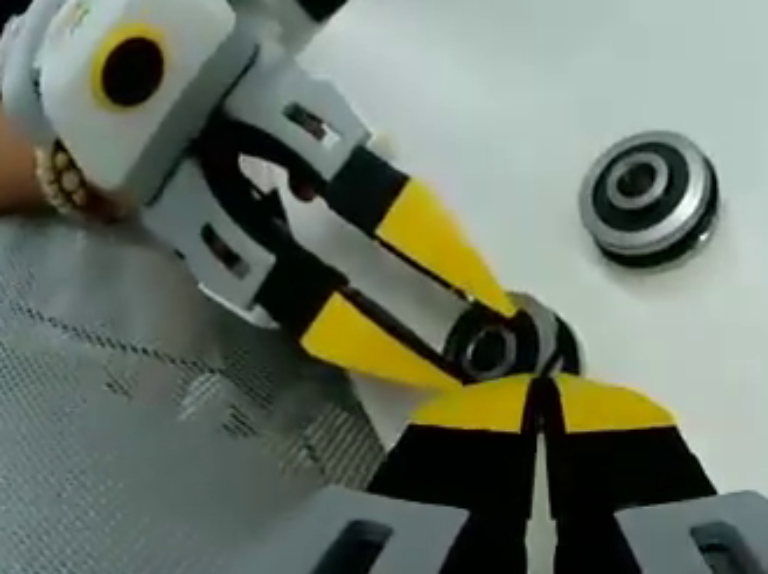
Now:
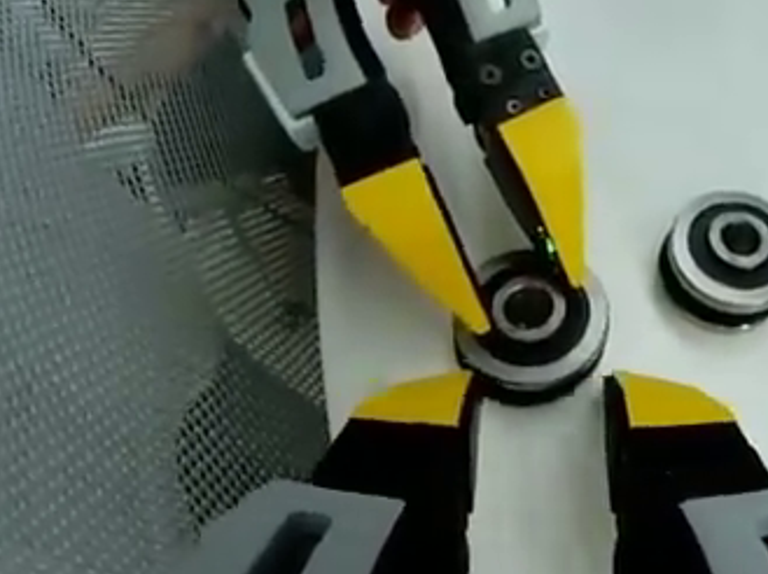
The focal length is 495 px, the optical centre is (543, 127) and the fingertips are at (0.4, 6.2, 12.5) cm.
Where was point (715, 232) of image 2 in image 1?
[612, 191]
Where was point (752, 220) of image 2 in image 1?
[642, 157]
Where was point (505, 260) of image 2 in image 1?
[459, 324]
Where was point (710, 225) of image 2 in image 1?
[607, 187]
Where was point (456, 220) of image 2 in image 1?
[403, 318]
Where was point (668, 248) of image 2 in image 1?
[588, 225]
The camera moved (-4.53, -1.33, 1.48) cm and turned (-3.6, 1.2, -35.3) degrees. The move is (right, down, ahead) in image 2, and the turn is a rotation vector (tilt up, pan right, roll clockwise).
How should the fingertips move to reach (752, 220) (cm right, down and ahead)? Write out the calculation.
Same point in image 1: (642, 157)
Lens distortion: too large to triangulate
Estimated depth ≈ 13.6 cm
Right of the camera ≈ 6.2 cm
Down from the camera ≈ 2.8 cm
From the fingertips = (right, down, depth) - fingertips = (6.2, 2.8, 13.6) - (0.4, 6.2, 12.5) = (5.8, -3.4, 1.1) cm
Is that point where the fingertips would close? no
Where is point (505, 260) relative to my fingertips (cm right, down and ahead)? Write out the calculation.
Same point in image 1: (459, 324)
Lens distortion: small
Corrected for the turn = (459, 324) rotated by (3.6, -1.2, 35.3) degrees = (362, 206)
Shift in x = 362 - 505 = -143 px
Pixels from centre = 362 - 543 = -181 px
Depth = (focal length · move right - pixels from centre · move ahead) / shift = (495 · (-4.53) - (-181) · 1.48) / (-143) = (-2242.35 - (-267.88)) / (-143) = -1974.47 / (-143) = 13.8 cm
Right of the camera = (x - centre x) · depth / focal length = (505 - 543) · 13.8 / 495 = -1.1 cm
Down from the camera = (y - centre y) · depth / focal length = (260 - 127) · 13.8 / 495 = 3.7 cm
From the fingertips = (right, down, depth) - fingertips = (-1.1, 3.7, 13.8) - (0.4, 6.2, 12.5) = (-1.5, -2.5, 1.3) cm
Is that point where the fingertips would close? no
